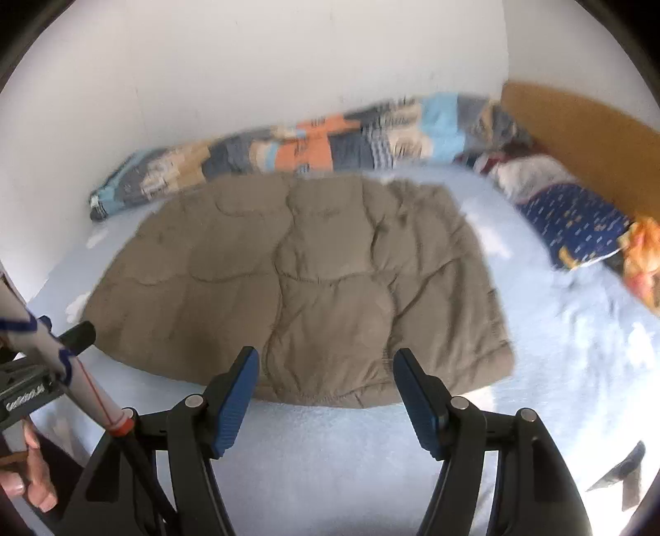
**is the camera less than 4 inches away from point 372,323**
No.

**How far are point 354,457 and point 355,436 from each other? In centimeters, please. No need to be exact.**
2 centimeters.

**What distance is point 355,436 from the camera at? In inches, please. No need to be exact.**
8 inches.

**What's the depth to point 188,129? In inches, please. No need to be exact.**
39 inches.

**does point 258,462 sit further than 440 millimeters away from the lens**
No.

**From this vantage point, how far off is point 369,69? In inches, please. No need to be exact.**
32 inches.

